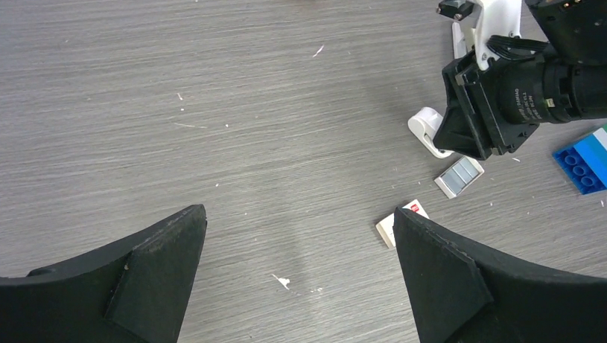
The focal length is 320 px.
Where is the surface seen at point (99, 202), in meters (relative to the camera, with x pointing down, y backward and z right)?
(0.033, -0.337, -0.215)

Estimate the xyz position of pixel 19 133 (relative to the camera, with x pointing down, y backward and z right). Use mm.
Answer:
(-41, -346, -308)

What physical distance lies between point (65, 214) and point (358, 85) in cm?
36.5

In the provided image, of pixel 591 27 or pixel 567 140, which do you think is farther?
pixel 567 140

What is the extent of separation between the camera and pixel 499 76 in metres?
0.27

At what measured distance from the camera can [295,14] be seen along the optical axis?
43.9cm

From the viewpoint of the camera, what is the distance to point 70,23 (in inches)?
15.43

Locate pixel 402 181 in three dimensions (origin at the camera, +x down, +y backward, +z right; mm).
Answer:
(12, -388, 120)

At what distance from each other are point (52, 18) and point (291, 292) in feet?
1.43

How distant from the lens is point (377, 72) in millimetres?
429

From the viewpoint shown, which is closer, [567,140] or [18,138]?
[18,138]

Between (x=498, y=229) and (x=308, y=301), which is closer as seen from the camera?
(x=308, y=301)

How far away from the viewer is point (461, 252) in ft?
0.29

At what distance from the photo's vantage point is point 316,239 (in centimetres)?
35.5

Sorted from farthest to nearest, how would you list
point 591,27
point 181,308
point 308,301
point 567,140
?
point 567,140, point 308,301, point 591,27, point 181,308

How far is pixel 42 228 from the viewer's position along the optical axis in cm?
32.2

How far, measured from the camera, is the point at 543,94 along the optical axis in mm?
241

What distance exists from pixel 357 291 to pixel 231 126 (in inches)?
9.23

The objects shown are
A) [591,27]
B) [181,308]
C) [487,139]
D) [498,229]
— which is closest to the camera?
[181,308]

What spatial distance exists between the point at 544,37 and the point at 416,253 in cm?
54.6

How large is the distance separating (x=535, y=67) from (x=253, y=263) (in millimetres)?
307

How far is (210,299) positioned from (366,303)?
16.3cm

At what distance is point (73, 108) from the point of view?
36.2 centimetres
